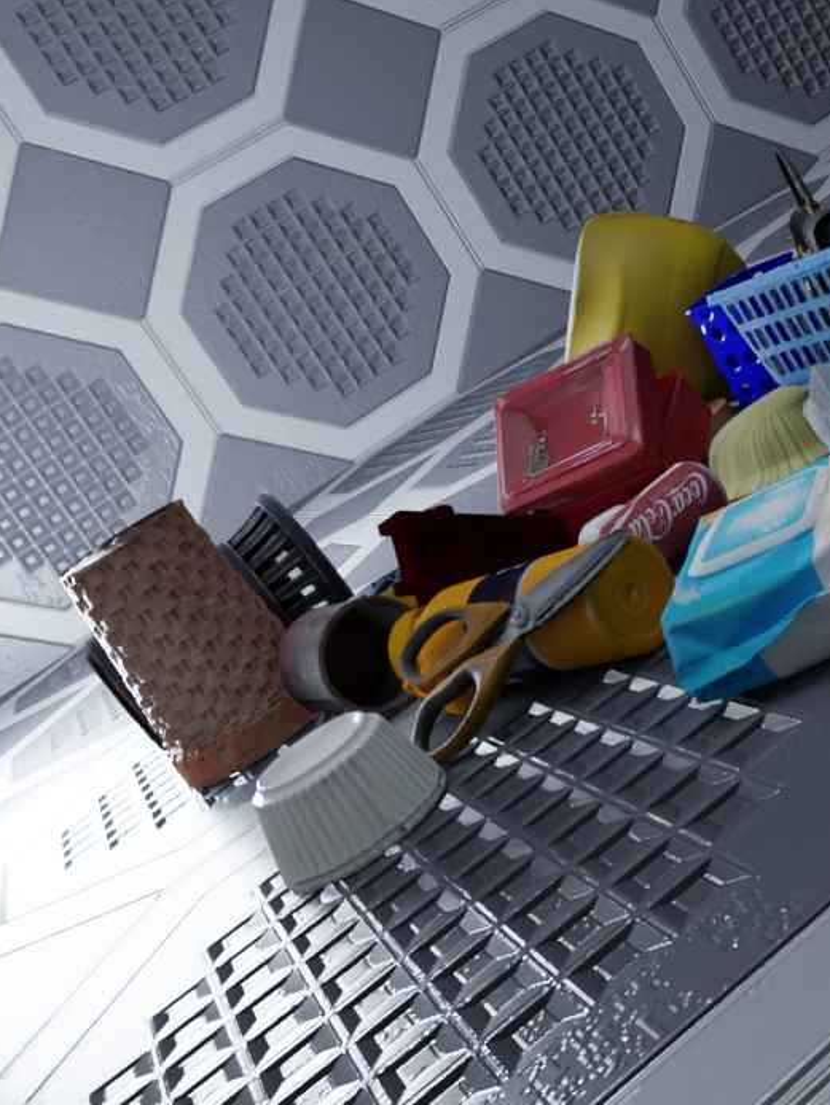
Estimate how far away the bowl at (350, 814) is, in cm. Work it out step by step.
Opposite edges: (279, 873), (440, 765)
Actual span parallel to the image plane ≈ 11.7 cm
Span in pixels = √((440 − 279)² + (873 − 765)²) = 194 px
Focal length ≈ 1460 px
Depth = focal length × actual span / span in pixels = 1460 × 11.7 / 194 = 88.1 cm
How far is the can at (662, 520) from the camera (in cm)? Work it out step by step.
Opposite edges: (580, 540), (692, 461)
Actual span parallel to the image plane ≈ 9.8 cm
Span in pixels = √((692 − 580)² + (540 − 461)²) = 137 px
Depth = focal length × actual span / span in pixels = 1460 × 9.8 / 137 = 104.4 cm
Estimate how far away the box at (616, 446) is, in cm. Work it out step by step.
Opposite edges: (498, 503), (697, 390)
Actual span parallel to the image plane ≈ 19.5 cm
Span in pixels = √((697 − 498)² + (503 − 390)²) = 229 px
Depth = focal length × actual span / span in pixels = 1460 × 19.5 / 229 = 124.3 cm
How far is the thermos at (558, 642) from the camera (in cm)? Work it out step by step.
Opposite edges: (388, 655), (673, 582)
Actual span parallel to the image plane ≈ 19.3 cm
Span in pixels = √((673 − 388)² + (655 − 582)²) = 294 px
Depth = focal length × actual span / span in pixels = 1460 × 19.3 / 294 = 95.8 cm
